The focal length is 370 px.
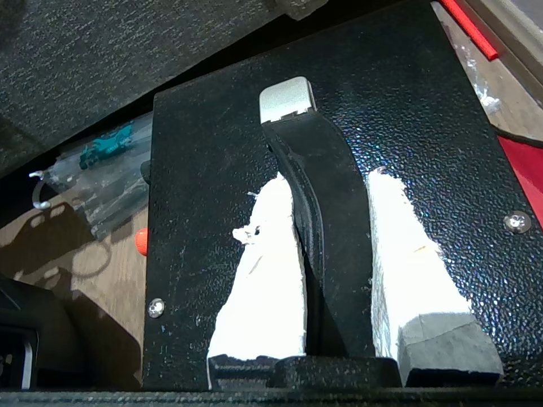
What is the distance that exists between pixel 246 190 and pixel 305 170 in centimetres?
3.0

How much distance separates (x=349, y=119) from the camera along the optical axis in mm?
137

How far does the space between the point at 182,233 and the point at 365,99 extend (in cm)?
8.7

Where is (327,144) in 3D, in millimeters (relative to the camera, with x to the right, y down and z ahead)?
(20, -21, 128)

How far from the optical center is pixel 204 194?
0.15 meters

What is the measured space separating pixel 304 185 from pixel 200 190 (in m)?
0.05

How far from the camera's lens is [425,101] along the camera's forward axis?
0.430 feet

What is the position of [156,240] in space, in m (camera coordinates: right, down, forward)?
(-0.045, 0.015, 0.149)

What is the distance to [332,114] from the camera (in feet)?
0.46

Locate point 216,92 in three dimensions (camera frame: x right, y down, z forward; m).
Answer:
(-0.024, -0.050, 0.167)

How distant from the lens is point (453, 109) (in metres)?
0.13

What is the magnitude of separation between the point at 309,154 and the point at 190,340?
0.253ft

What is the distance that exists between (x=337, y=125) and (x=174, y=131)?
7.4cm

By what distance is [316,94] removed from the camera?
0.15 metres

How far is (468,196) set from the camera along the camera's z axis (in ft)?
0.40

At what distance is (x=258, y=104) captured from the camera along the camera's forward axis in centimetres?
15.4

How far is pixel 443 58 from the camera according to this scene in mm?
138

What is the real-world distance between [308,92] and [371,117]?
0.03 m
